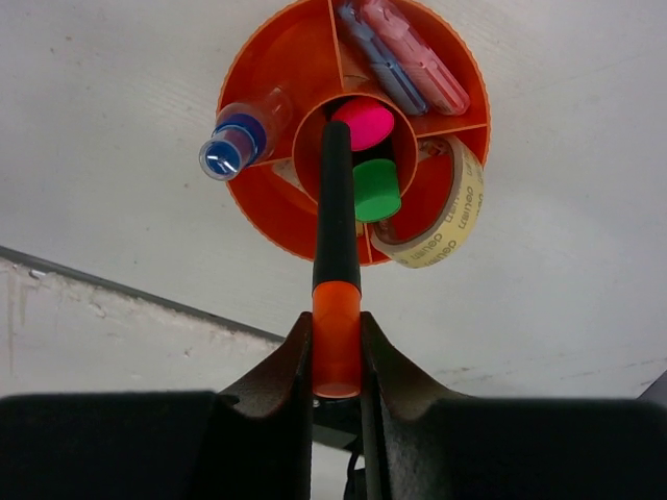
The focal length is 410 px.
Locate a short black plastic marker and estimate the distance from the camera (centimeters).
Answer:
(335, 207), 15.0 centimeters

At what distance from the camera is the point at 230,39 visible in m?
0.278

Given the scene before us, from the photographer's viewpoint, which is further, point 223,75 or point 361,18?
point 223,75

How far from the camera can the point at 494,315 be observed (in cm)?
39.4

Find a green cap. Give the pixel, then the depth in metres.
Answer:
(375, 188), 0.200 metres

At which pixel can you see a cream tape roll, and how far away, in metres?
(454,207), 0.203 metres

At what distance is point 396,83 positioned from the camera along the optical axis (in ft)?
0.771

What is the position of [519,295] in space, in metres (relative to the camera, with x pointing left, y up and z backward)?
(-0.167, -0.037, -0.384)

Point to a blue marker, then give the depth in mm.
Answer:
(233, 146), 159 mm

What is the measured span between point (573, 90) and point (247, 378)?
12.73 inches

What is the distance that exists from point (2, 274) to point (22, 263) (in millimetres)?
20

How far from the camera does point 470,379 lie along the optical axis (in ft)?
1.423

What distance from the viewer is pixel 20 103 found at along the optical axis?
11.56 inches

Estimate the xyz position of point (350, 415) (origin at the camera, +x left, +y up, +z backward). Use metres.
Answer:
(-0.010, -0.176, -0.453)

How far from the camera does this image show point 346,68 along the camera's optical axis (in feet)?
0.785

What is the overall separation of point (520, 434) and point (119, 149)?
0.348 metres

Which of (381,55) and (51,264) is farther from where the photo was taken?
(51,264)

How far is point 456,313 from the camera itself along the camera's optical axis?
1.284ft

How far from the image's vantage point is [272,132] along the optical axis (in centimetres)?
20.0

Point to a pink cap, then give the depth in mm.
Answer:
[363, 123], 193 mm

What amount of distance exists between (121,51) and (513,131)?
28.9cm

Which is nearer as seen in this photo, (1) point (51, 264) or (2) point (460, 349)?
(1) point (51, 264)
